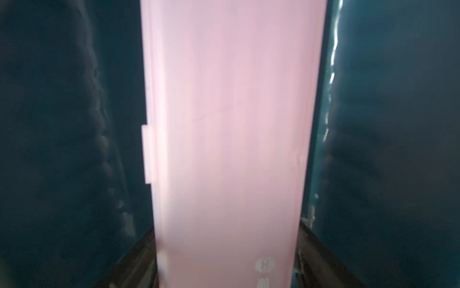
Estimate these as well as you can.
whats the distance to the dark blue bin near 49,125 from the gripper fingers Something like 10.0 centimetres.
